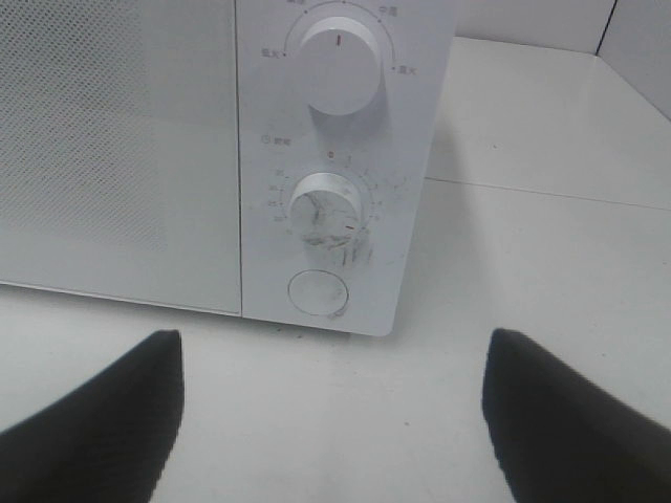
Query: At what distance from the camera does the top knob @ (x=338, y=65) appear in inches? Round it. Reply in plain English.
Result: From where the picture was taken, the top knob @ (x=338, y=65) is about 9 in away.
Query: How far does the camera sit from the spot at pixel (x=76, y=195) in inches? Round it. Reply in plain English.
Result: The spot at pixel (x=76, y=195) has a depth from the camera of 11 in.
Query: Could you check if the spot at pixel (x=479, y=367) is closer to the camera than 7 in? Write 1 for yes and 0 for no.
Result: 0
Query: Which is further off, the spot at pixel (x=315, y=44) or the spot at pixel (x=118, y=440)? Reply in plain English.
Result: Seen from the camera, of the spot at pixel (x=315, y=44) and the spot at pixel (x=118, y=440) the further one is the spot at pixel (x=315, y=44).
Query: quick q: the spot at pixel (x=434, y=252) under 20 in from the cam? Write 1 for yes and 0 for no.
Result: 1
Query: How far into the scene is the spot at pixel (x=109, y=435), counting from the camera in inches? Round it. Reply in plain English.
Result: From the viewpoint of this photo, the spot at pixel (x=109, y=435) is 3 in away.
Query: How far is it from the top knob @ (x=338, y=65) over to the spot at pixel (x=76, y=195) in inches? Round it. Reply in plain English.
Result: The 3D distance between the top knob @ (x=338, y=65) and the spot at pixel (x=76, y=195) comes to 7 in.
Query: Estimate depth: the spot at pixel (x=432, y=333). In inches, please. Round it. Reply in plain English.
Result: Seen from the camera, the spot at pixel (x=432, y=333) lies at a depth of 14 in.
